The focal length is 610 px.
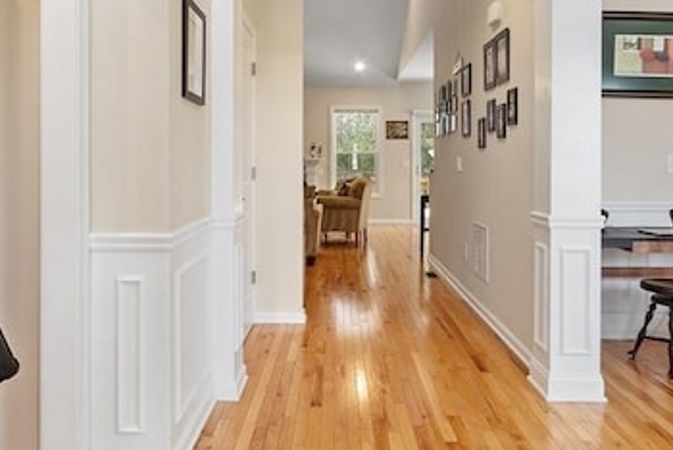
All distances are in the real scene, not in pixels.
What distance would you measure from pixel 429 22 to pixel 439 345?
4.51 metres

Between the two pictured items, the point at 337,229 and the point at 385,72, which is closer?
the point at 337,229

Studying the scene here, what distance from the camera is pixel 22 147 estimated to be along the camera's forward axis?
2.19m

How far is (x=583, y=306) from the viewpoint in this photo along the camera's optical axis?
9.78ft

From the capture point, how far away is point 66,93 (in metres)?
2.07

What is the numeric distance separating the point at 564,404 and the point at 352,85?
30.8ft

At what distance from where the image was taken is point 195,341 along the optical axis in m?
2.66

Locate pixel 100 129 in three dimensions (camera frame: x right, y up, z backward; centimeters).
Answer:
(-83, 34, -214)

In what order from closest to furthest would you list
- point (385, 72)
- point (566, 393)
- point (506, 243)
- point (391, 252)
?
point (566, 393), point (506, 243), point (391, 252), point (385, 72)

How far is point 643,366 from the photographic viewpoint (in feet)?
11.5

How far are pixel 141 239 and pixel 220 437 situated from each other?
0.96 metres

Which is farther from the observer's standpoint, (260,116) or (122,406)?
(260,116)

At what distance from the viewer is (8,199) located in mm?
2206

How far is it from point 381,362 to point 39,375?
186 centimetres

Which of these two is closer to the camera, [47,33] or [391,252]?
[47,33]

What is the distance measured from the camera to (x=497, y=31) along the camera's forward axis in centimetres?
394

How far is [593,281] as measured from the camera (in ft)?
9.76

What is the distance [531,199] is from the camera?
3.30 metres

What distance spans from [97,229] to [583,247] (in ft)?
7.14

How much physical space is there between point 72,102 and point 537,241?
227 cm

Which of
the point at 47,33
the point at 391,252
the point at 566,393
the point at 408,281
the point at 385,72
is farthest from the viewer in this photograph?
the point at 385,72

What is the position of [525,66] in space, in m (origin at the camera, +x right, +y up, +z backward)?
(1.05, 0.89, -3.33)

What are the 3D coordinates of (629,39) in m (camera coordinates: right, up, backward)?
(1.89, 1.20, -3.82)
